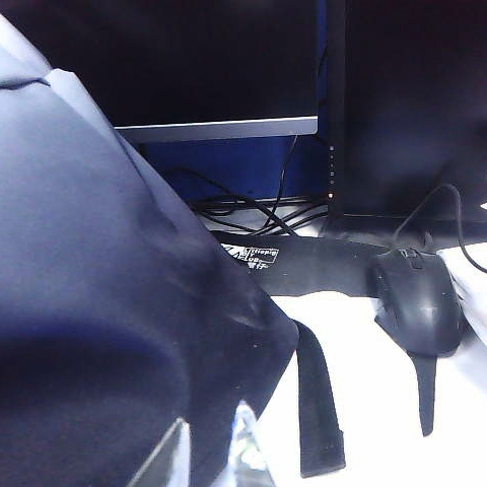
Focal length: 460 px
Suppose the picture is mirrored top-to-bottom. Is the monitor near 216,61 then to the right or left of the mouse near 419,300?
left

Turned upside down, would this picture show the mouse near 419,300 on the gripper's left?
yes

